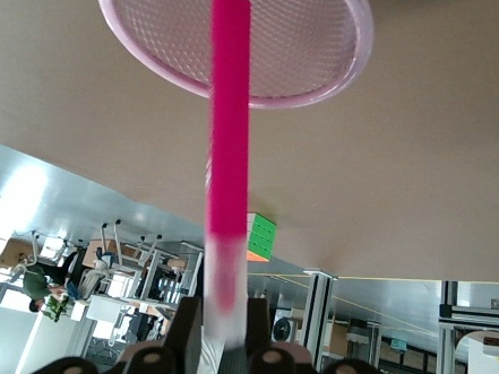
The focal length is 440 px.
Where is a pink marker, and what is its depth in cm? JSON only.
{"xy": [228, 175], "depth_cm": 12.3}
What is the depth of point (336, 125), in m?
0.371
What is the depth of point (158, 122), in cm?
43.9
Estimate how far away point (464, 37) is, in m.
0.248
